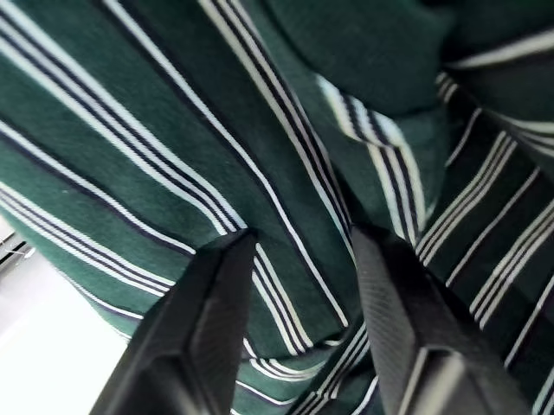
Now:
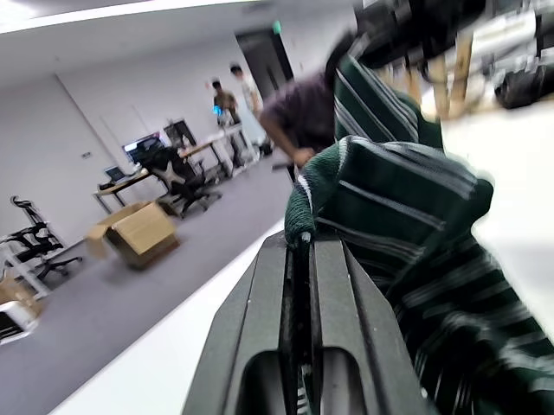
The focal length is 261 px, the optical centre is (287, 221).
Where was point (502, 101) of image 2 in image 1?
out of view
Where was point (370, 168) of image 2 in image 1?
moved
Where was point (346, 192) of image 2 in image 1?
moved
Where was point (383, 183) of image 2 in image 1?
moved
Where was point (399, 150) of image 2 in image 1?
moved
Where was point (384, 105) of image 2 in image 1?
moved
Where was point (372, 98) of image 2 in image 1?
moved
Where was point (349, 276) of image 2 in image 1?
on the gripper
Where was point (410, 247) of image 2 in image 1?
moved
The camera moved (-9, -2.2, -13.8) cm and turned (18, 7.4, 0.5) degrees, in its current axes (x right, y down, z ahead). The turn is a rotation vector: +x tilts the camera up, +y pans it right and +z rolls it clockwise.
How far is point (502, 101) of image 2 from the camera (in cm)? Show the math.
In image 1: out of view, so can't triangulate
Depth by eye ≈ 82.5 cm
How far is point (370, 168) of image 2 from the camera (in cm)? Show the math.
In image 1: it moved, so can't triangulate
Depth by eye ≈ 10.4 cm
